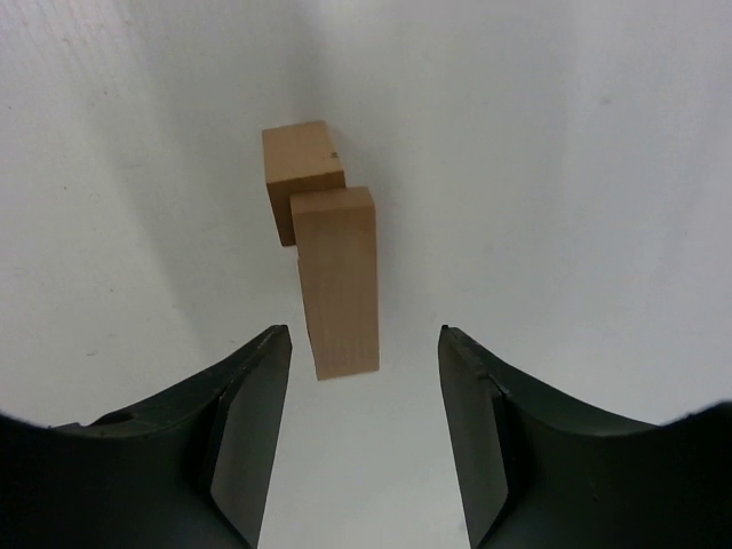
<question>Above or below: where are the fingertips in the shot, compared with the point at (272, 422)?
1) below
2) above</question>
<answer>2) above</answer>
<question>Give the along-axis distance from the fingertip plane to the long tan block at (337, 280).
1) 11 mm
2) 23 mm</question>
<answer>1) 11 mm</answer>
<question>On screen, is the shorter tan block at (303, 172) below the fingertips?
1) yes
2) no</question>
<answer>2) no</answer>
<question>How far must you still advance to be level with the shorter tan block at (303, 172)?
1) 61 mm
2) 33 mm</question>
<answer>2) 33 mm</answer>
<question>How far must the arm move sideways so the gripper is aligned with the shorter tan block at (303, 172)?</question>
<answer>Left 18 mm.</answer>
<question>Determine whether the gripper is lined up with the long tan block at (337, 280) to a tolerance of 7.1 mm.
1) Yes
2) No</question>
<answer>2) No</answer>
